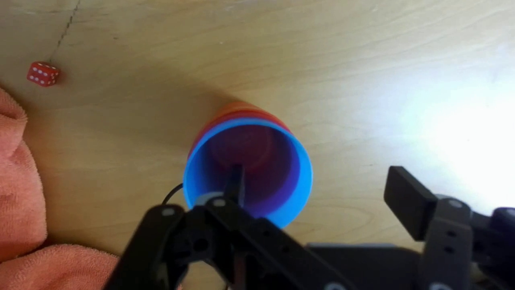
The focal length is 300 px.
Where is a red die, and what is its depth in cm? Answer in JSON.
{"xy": [43, 73], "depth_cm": 23.9}
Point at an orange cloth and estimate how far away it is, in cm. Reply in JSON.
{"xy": [66, 267], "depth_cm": 28.6}
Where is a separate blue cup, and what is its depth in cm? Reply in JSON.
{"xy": [249, 142], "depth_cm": 27.3}
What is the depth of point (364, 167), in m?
0.318
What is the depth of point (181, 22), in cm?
25.2
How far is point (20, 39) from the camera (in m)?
0.243
